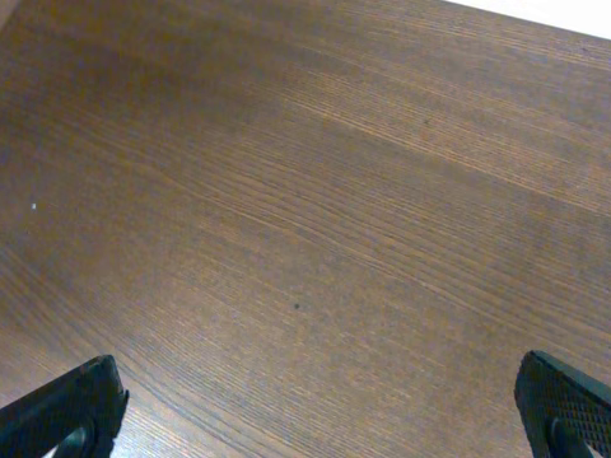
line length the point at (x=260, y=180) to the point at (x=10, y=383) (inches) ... 11
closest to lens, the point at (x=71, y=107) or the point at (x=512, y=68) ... point at (x=512, y=68)
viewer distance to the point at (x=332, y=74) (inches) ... 15
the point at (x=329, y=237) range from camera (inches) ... 13
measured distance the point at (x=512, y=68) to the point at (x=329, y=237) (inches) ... 8
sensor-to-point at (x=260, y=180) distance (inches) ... 14
